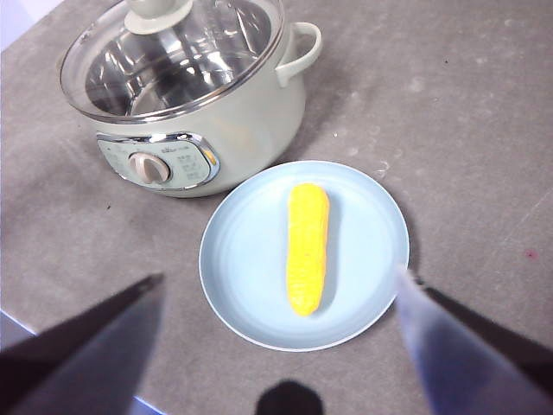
Question: After img = np.fliplr(img), which side of the lid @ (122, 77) is the corn on, right or left?
Answer: Left

Question: Would the horizontal pixel coordinate of the centre be larger than that of the lid?
Answer: Yes

Question: Would cropping away the left half of this picture keep the knob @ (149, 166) in view?
Answer: No

Question: To tow the knob closer to the centre of the photo, which side of it should the rope be tied to, left or right?
Answer: Right

